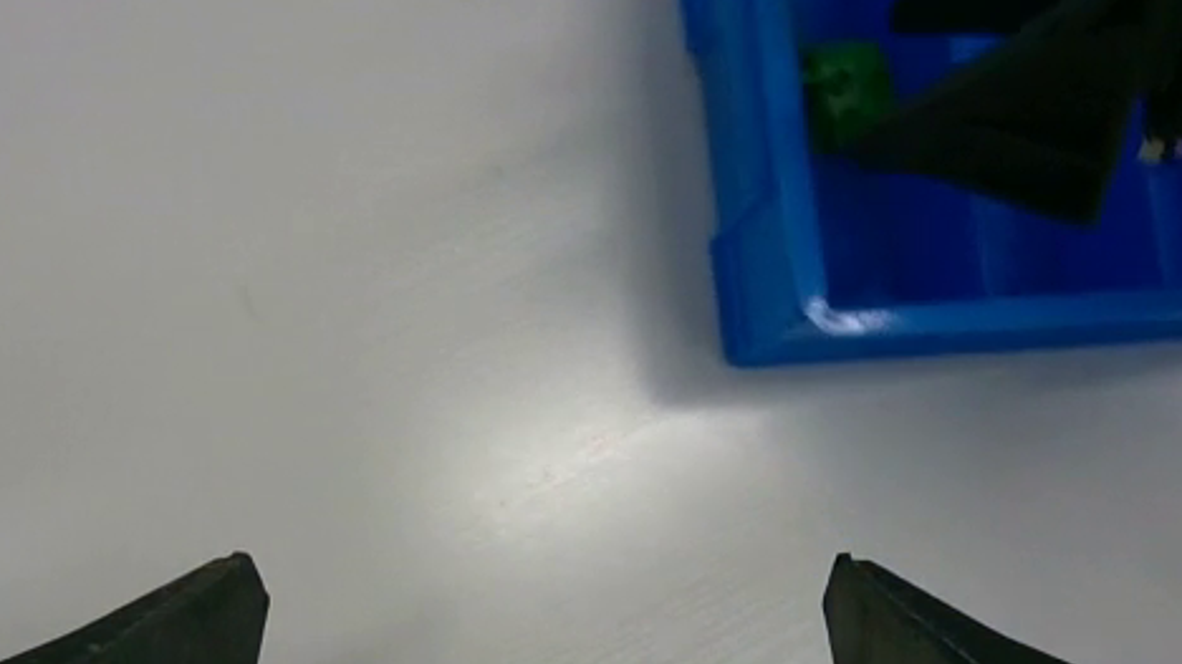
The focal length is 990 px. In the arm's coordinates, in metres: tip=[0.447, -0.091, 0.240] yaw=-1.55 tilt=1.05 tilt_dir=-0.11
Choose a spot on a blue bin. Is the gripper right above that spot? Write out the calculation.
Blue bin: pixel (842, 261)
Where the gripper would land: (429, 605)
Gap right in the picture ≈ 0.173 m
Gap up in the picture ≈ 0.144 m
Picture right, in the arm's axes = (cos(yaw), sin(yaw)) = (cos(-1.55), sin(-1.55)) = (0.021, -1.000)
Picture up, in the arm's axes = (-sin(yaw), cos(yaw)) = (1.000, 0.021)
Move = gap right * picture right + gap up * picture up = 0.173 * (0.021, -1.000) + 0.144 * (1.000, 0.021) = (0.148, -0.170) m
Goal = tip + move = (0.447, -0.091) + (0.148, -0.170) = (0.595, -0.261) m
Distance to move = sqrt(0.148^2 + (-0.170)^2) = 0.225 m
Lined up (within 0.02 m)? 0.225 >= 0.02, so no
